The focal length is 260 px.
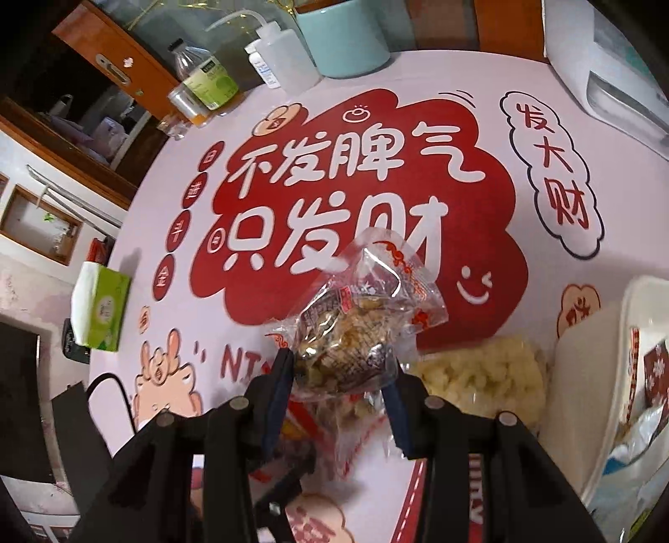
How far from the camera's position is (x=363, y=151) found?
0.729 feet

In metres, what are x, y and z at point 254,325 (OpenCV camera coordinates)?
(-0.069, 0.032, 0.209)

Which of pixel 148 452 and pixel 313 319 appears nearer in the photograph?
pixel 148 452

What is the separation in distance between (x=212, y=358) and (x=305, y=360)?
157 mm

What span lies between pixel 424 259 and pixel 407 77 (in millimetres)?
265

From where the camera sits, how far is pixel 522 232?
0.150 metres

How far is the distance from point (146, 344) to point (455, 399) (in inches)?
13.65

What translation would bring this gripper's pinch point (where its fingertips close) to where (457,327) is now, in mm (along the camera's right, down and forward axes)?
(79, -10, 24)

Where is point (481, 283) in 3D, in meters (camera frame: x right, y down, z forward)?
(0.100, -0.003, 0.154)

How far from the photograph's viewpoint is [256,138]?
29.7 centimetres

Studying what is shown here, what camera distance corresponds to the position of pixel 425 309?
0.388 ft

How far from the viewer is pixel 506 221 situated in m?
0.157

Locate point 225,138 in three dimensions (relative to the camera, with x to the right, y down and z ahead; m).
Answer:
(-0.177, -0.243, 0.336)

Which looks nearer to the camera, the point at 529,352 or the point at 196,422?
the point at 196,422

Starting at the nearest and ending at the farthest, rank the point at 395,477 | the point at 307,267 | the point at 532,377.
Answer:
the point at 532,377
the point at 395,477
the point at 307,267

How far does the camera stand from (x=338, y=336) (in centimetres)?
10.3

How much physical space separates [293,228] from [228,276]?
81mm

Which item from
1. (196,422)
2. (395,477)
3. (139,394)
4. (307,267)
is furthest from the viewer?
(139,394)

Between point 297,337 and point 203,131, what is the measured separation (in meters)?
0.503

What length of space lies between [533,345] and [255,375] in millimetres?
211

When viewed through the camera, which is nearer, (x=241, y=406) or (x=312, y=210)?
(x=241, y=406)

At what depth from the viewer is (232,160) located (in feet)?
0.988

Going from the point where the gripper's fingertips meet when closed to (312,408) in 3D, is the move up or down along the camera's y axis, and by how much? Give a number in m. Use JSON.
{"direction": "down", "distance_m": 0.051}

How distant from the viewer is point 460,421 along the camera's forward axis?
0.064 m

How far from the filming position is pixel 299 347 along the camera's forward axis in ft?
0.354

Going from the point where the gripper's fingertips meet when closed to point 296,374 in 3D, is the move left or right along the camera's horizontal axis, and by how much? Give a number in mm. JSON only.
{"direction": "left", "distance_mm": 18}

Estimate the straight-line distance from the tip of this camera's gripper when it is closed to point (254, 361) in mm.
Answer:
101
